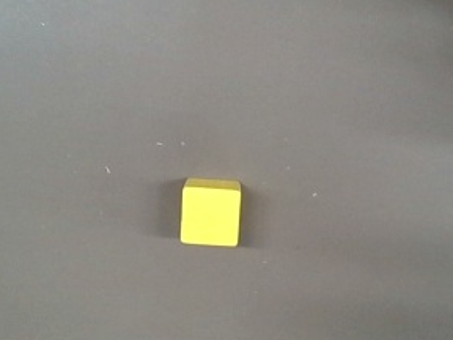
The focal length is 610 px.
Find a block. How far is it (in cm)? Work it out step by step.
Pixel: (213, 214)
Endpoints: (209, 246), (212, 180)
Size in pixels = sqrt((212 - 209)^2 + (246 - 180)^2) = 66 px
Actual size: about 5.7 cm
Distance = focal length * actual size / size in pixels = 610 * 5.7 / 66 = 52.7 cm
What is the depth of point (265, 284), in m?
0.580
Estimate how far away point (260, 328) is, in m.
0.586
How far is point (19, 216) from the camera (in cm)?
57.2
